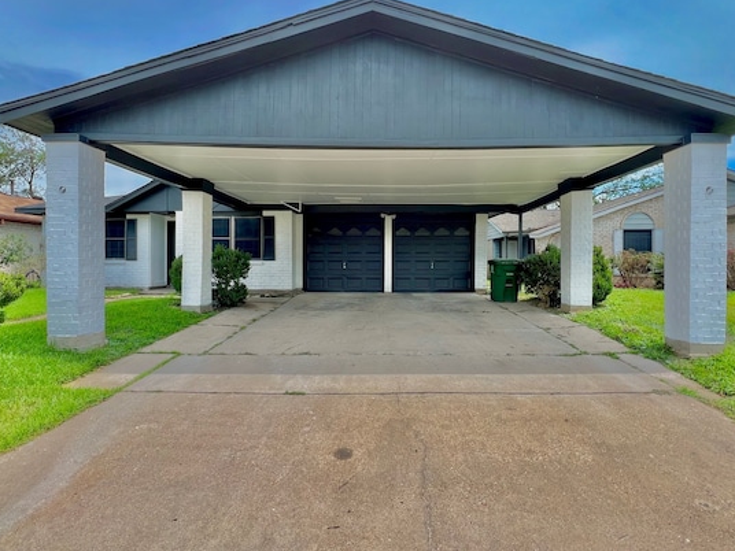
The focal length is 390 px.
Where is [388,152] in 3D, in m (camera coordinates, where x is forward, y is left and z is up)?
(6.68, -0.37, 2.11)

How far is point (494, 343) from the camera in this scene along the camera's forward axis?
665 cm

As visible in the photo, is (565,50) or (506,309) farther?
(506,309)

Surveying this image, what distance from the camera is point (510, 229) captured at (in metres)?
26.2

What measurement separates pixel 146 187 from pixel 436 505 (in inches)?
576

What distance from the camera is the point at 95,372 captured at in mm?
5108

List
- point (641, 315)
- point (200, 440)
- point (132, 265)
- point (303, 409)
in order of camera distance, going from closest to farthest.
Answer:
point (200, 440) < point (303, 409) < point (641, 315) < point (132, 265)

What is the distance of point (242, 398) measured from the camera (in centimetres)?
431

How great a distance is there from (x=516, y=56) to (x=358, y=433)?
527cm

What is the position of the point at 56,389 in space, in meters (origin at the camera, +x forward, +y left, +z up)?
(4.37, 3.39, -1.25)

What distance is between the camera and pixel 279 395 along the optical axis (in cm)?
438

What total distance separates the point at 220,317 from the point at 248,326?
54.1 inches

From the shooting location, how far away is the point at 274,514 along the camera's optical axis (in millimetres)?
2461

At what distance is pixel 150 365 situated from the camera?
540 cm

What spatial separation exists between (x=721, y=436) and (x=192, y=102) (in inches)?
285

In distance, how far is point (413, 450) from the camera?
10.5 feet

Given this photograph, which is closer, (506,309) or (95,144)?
(95,144)

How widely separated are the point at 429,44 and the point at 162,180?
6287 mm

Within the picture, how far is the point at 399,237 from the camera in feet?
47.4

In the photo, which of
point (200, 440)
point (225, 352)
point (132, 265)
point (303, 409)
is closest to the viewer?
point (200, 440)

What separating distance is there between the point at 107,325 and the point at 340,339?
4.43m

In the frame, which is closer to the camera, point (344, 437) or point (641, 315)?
point (344, 437)

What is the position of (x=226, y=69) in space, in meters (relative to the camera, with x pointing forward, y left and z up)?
(5.62, 2.02, 2.98)
